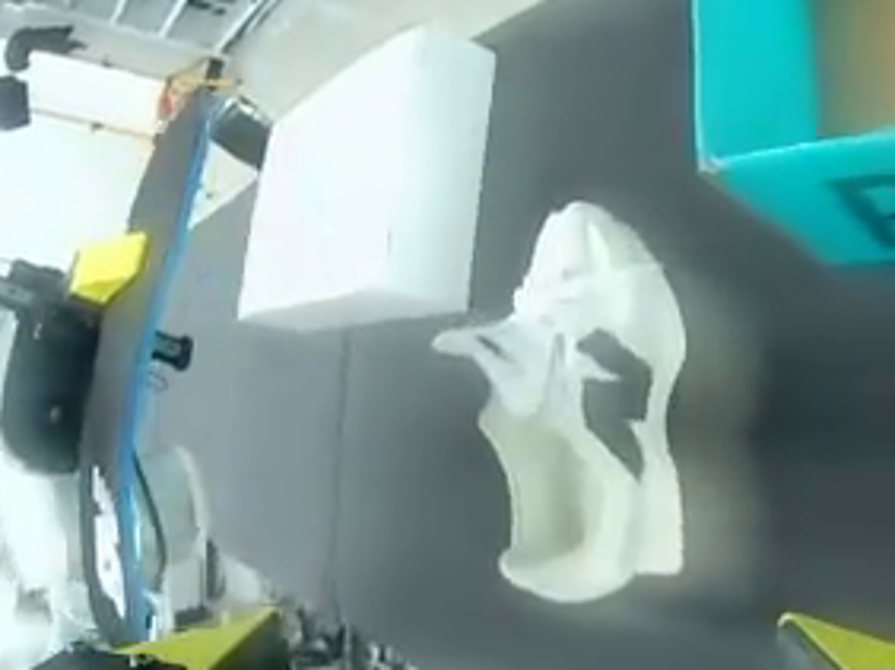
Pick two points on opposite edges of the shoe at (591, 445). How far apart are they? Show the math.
Physical size: about 25.0 cm
Edge pixels: (535, 248), (630, 578)
Size in the image = sqrt((630 - 535)^2 + (578 - 248)^2) = 343 px
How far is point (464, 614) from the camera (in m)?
0.606
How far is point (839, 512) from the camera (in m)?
0.373
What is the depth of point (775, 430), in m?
0.411
